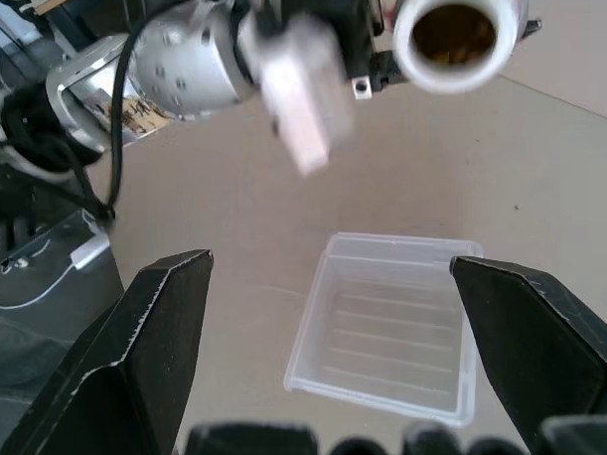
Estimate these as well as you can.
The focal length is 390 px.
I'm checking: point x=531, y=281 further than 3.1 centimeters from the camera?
yep
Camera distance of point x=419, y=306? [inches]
11.1
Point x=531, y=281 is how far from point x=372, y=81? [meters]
0.133
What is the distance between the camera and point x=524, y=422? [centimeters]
7.6
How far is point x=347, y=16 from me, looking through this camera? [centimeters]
15.9
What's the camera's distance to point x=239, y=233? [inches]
14.4
